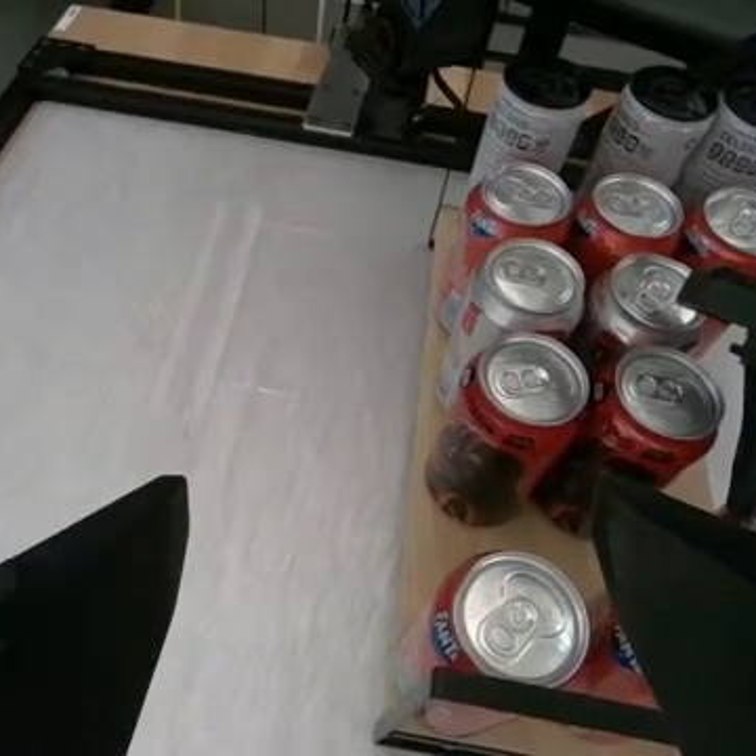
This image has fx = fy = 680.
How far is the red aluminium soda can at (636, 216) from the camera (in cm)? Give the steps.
Actual span ≈ 6.8 cm
Endpoints: (575, 237), (678, 202)
Span in the image = sqrt((678 - 575)^2 + (237 - 202)^2) = 109 px
Depth = focal length * actual span / span in the image = 680 * 6.8 / 109 = 42.4 cm
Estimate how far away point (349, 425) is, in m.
0.511
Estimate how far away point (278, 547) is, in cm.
45.7
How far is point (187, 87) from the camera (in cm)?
70.8
